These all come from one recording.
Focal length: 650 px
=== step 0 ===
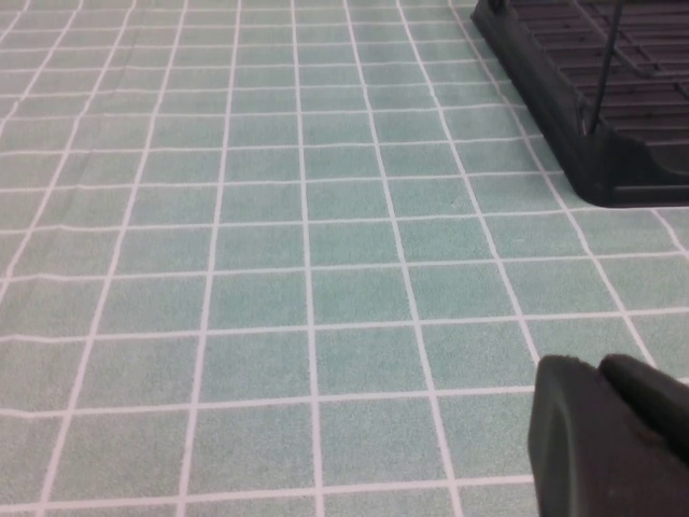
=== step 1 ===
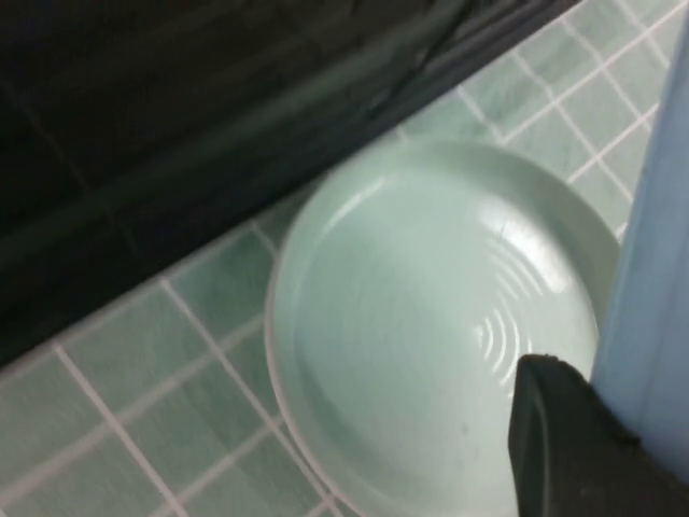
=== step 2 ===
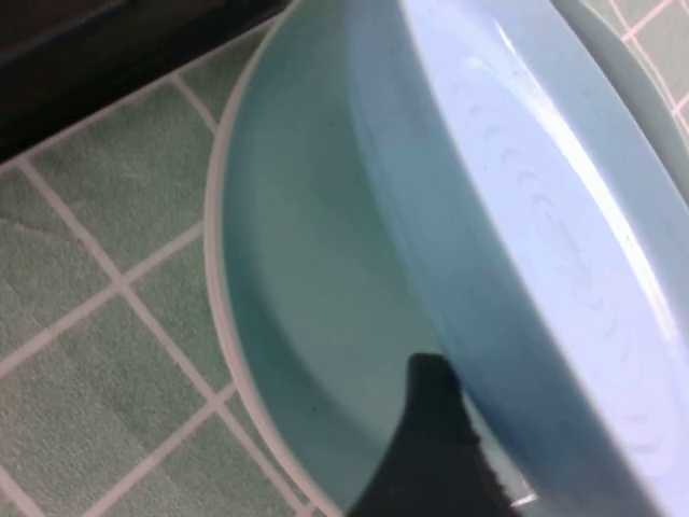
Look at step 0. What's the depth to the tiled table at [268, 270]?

Roughly 342 mm.

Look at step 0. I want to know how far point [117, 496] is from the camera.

Roughly 245 mm.

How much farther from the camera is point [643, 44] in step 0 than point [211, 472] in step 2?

359 mm.

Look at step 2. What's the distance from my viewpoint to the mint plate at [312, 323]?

Roughly 189 mm.

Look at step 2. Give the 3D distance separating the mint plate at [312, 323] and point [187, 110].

Roughly 71 mm.

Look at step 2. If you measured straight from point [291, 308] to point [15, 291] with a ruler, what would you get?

Roughly 71 mm.

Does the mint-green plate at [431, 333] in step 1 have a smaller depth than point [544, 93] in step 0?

Yes.

